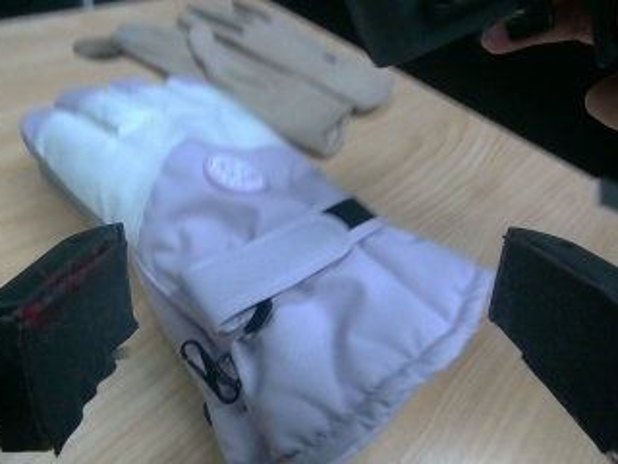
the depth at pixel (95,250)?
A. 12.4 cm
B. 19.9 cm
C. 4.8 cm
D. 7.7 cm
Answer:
D
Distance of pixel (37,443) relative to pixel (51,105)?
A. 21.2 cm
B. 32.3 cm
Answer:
B
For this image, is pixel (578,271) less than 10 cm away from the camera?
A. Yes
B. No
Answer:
A
